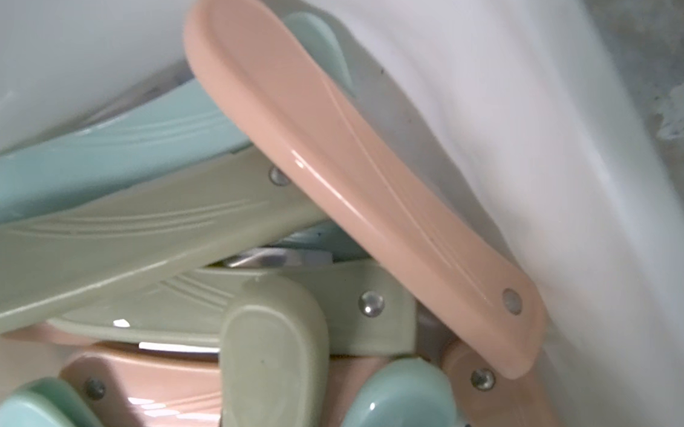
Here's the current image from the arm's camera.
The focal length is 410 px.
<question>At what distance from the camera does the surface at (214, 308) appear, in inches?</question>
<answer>approximately 3.8 inches</answer>
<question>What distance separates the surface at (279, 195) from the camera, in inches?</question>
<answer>approximately 3.7 inches</answer>
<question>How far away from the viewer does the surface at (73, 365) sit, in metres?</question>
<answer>approximately 0.105 metres</answer>
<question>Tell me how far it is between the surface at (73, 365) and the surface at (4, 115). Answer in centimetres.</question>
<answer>approximately 6.6 centimetres</answer>
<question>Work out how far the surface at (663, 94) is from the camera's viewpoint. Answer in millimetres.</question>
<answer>approximately 97 millimetres</answer>
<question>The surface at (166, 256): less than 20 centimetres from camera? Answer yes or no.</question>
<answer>yes</answer>
